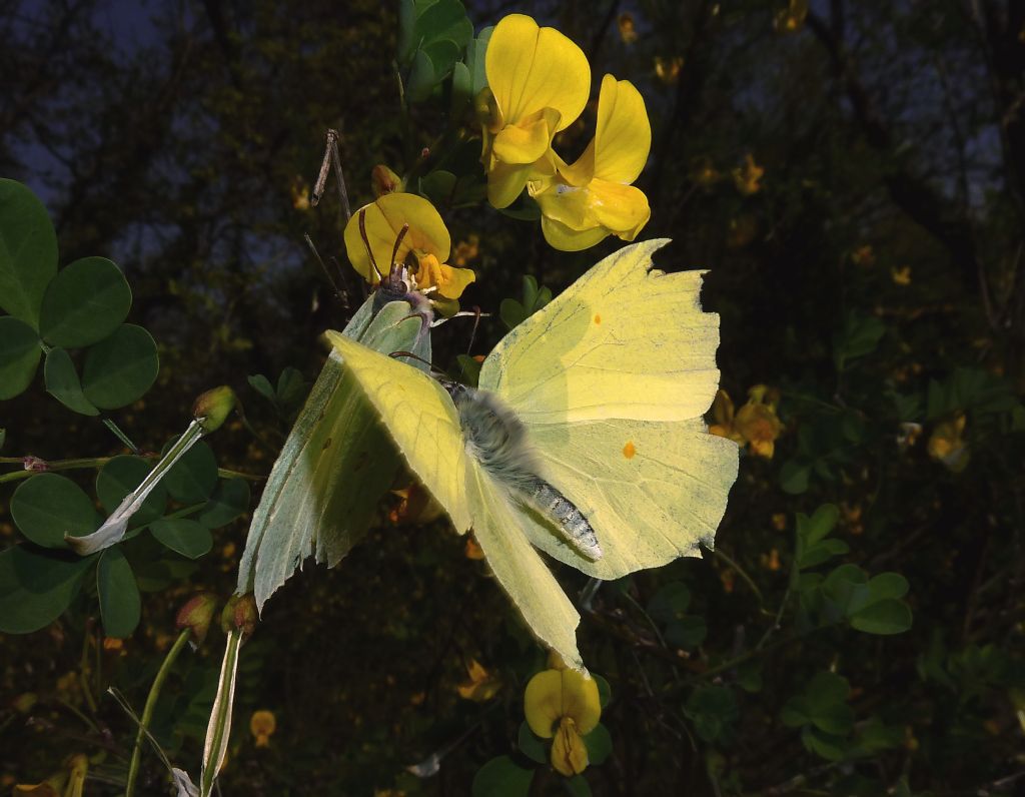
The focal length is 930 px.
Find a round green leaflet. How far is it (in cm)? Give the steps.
Position in the image: (84, 302)
Edges: (44, 339), (120, 269)
Size in pixels = √((120 - 44)² + (339 - 269)²) = 103 px
Actual size ≈ 1.1 cm
Depth = focal length × actual size / size in pixels = 930 × 1.1 / 103 = 9.9 cm
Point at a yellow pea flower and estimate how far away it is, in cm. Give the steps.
Position in the image: (527, 100)
Edges: (504, 205), (544, 29)
Size in pixels = √((544 - 504)² + (205 - 29)²) = 180 px
Actual size ≈ 2.0 cm
Depth = focal length × actual size / size in pixels = 930 × 2.0 / 180 = 10.3 cm
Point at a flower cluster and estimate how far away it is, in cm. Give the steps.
Position in the image: (547, 111)
Edges: (501, 21), (627, 240)
Size in pixels = √((627 - 501)² + (240 - 21)²) = 253 px
Actual size ≈ 3.0 cm
Depth = focal length × actual size / size in pixels = 930 × 3.0 / 253 = 11.0 cm
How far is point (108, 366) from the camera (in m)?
0.108
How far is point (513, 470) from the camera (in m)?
0.134
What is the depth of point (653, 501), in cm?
13.9
